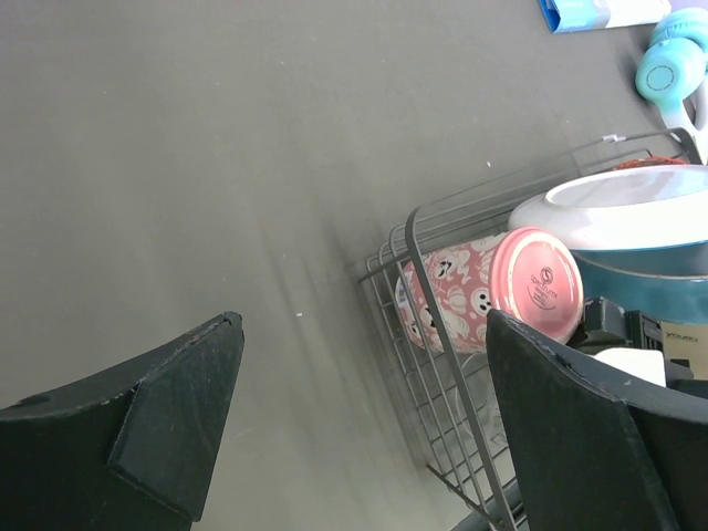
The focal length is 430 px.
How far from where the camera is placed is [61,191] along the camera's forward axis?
0.956 feet

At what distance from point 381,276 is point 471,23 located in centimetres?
34.1

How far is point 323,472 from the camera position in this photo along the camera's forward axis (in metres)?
0.335

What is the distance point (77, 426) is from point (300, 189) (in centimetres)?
31.9

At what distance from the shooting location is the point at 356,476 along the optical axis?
0.347 m

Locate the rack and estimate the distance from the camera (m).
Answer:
(412, 254), 0.276 m

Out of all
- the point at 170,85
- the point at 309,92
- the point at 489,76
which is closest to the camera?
the point at 170,85

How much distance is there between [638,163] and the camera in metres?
0.436

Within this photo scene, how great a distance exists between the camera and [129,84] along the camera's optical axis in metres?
0.325

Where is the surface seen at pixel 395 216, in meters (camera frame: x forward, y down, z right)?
(0.410, -0.047, 0.034)

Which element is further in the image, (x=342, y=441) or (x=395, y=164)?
(x=395, y=164)

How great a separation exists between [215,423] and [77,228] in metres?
0.237

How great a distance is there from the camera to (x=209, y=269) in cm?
32.6

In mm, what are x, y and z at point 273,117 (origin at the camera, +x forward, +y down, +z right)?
(373, -128, -74)

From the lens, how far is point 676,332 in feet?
1.292

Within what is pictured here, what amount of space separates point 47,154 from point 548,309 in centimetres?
35.4

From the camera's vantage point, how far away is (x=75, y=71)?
1.015ft
